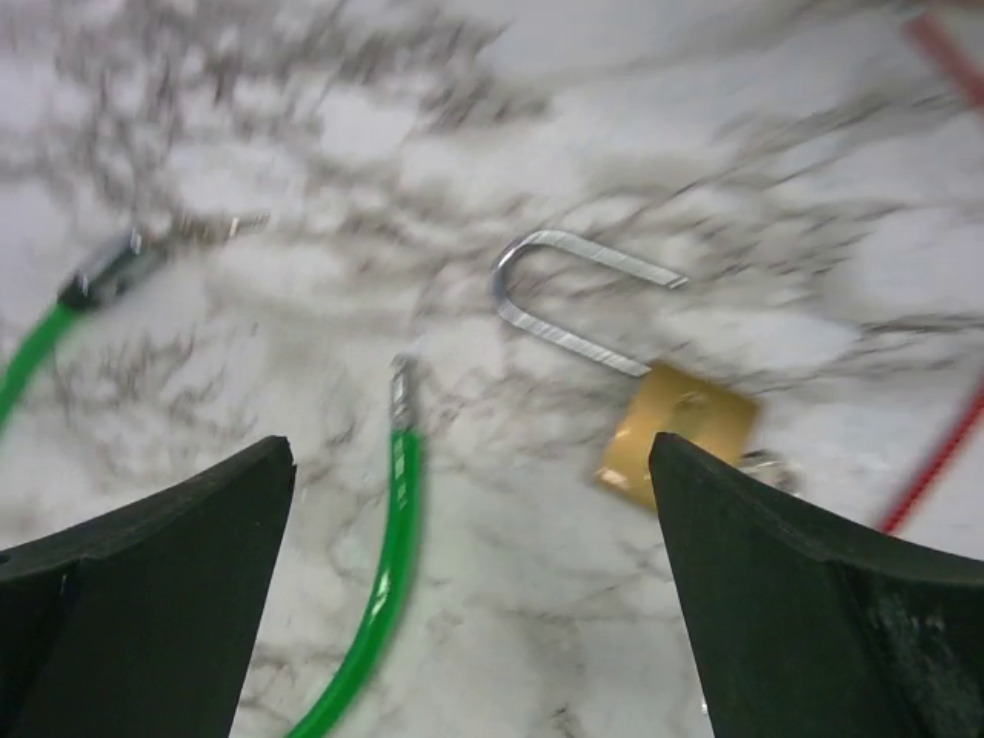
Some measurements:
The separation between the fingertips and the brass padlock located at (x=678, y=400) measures 11.3 cm.
